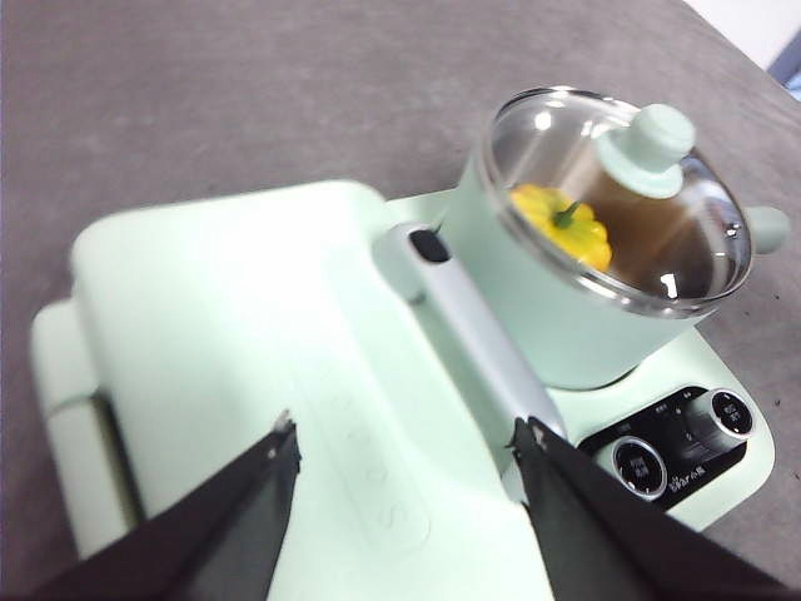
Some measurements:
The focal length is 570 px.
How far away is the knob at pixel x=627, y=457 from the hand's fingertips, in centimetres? 20.7
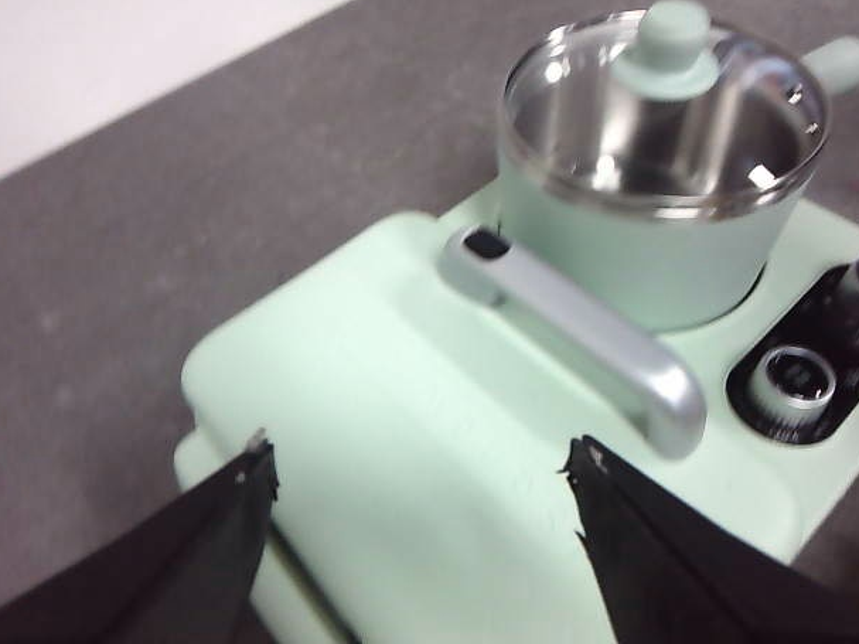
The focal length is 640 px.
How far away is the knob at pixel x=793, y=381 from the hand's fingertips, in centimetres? 23.8
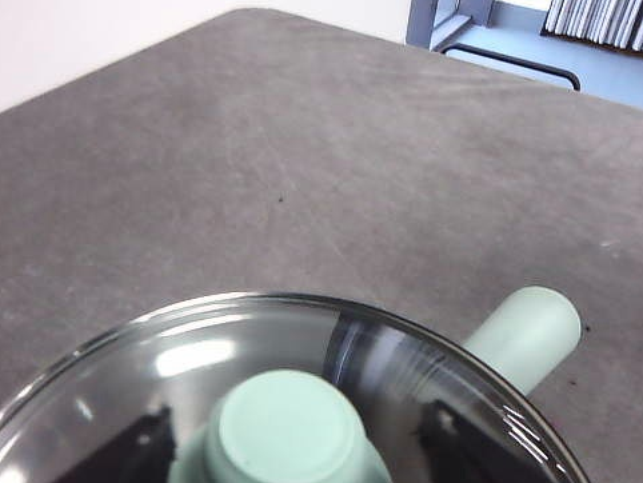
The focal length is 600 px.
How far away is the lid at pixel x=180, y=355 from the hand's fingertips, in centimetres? 7.3
